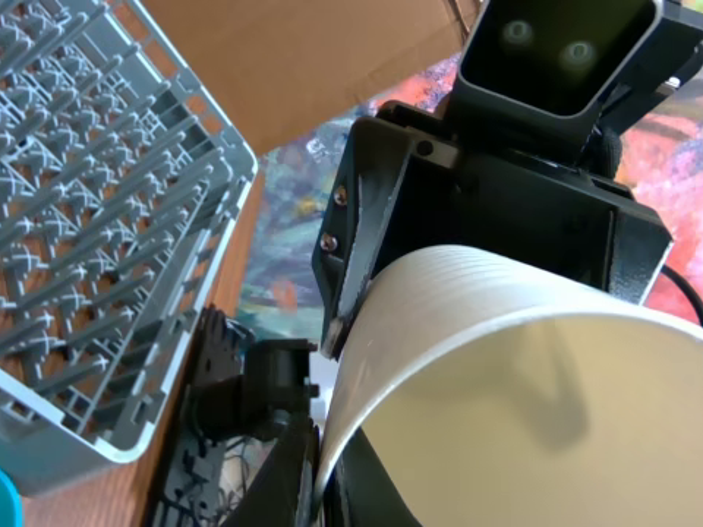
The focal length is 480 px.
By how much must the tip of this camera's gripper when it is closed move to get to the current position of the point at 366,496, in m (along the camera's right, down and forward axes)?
(0.009, -0.004, -0.034)

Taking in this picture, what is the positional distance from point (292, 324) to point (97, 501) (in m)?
0.89

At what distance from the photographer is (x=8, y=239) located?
0.40 metres

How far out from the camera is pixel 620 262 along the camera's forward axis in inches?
6.00

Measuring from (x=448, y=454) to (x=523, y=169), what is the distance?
3.89 inches

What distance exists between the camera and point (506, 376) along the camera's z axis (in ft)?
0.41

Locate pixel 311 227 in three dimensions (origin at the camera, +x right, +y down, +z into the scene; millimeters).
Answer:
(-91, -79, 1049)

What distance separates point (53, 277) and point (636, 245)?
471 millimetres

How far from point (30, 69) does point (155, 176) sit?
176 mm

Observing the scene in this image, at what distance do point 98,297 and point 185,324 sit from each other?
0.316ft

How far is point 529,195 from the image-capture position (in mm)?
170

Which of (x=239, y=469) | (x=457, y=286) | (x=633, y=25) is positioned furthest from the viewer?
(x=239, y=469)

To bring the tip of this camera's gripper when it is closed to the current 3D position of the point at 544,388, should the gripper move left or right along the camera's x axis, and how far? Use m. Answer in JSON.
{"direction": "right", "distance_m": 0.055}

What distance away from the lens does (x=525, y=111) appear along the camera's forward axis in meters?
0.17

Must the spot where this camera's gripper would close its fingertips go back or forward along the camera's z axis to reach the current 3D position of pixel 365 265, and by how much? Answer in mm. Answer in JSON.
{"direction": "forward", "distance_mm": 41}

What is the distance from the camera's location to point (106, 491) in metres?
0.41

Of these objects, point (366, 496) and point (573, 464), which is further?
point (573, 464)

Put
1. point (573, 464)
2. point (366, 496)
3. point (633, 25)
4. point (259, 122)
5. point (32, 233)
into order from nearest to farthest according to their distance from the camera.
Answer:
point (366, 496) < point (573, 464) < point (633, 25) < point (32, 233) < point (259, 122)

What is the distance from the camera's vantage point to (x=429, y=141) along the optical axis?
17.6 centimetres

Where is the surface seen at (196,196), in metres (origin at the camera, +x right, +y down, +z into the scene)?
(-0.217, -0.093, 0.654)

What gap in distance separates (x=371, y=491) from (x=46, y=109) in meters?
0.58

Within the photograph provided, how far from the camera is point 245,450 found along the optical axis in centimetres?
53.5

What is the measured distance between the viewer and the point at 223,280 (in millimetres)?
683

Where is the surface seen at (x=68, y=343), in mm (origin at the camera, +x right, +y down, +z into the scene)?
(-263, 74, 423)

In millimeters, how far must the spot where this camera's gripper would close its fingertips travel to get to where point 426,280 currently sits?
38

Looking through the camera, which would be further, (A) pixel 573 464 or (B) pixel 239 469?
(B) pixel 239 469

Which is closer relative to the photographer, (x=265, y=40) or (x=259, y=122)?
(x=265, y=40)
